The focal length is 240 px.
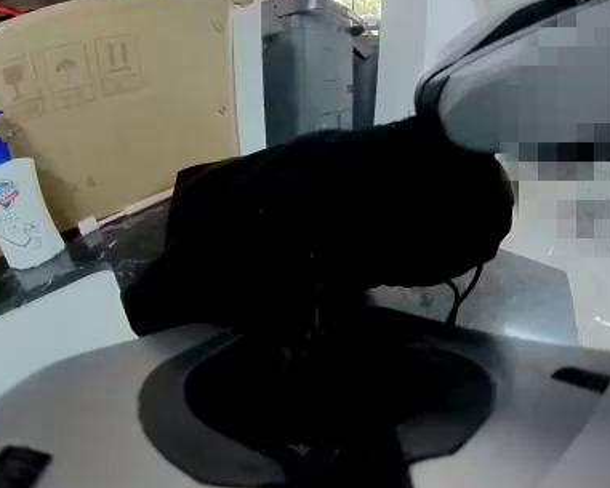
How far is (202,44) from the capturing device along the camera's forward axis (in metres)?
0.238

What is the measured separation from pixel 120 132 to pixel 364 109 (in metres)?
1.232

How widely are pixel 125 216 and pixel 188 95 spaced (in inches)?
7.45

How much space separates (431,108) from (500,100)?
19 millimetres

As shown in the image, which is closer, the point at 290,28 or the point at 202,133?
the point at 202,133

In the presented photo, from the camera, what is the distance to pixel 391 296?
0.616 feet

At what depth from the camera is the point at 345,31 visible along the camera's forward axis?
755 millimetres

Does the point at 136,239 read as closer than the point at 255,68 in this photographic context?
Yes

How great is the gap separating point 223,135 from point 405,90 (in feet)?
3.334

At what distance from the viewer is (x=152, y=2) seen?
0.162m

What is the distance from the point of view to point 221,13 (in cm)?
22.4

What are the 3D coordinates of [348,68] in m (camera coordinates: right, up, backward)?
(0.196, 0.788, -0.887)

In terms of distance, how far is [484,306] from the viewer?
0.541 ft

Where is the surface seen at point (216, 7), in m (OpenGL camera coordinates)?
(-0.124, 0.308, -0.213)

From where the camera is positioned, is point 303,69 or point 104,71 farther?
point 303,69

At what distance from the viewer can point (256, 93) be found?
57.7cm

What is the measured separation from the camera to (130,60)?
0.192 meters

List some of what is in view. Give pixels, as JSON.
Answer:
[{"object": "bag", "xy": [333, 208]}]
